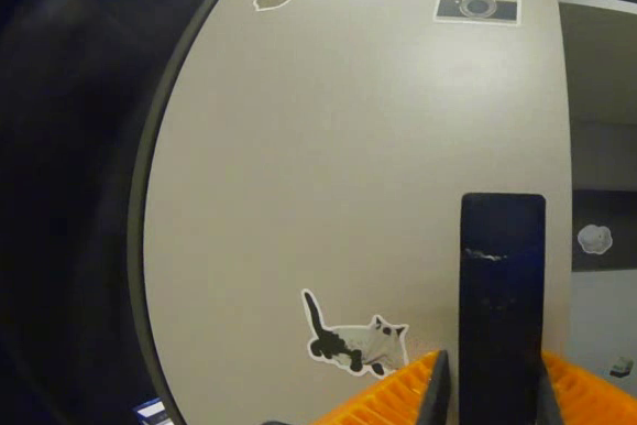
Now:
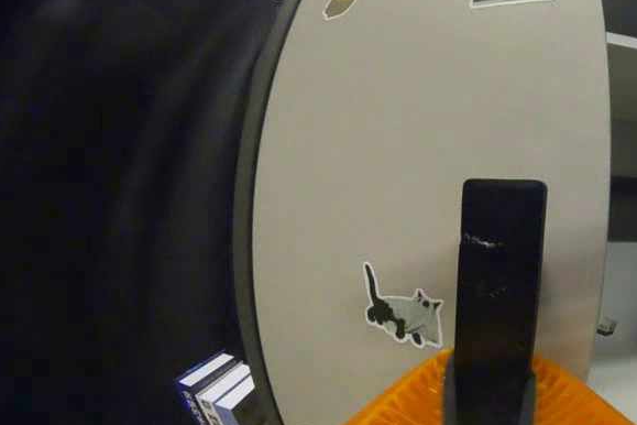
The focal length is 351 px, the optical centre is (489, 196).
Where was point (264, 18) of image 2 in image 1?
hidden
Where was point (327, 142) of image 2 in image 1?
[219, 144]
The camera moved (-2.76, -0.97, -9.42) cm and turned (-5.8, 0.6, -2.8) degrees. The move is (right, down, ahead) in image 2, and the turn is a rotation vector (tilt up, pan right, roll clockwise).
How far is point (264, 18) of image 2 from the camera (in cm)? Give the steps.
In image 1: hidden, so can't triangulate
Depth by eye ≈ 74.4 cm
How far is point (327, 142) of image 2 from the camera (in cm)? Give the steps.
In image 1: (219, 144)
Lens distortion: too large to triangulate
Depth by eye ≈ 23.8 cm
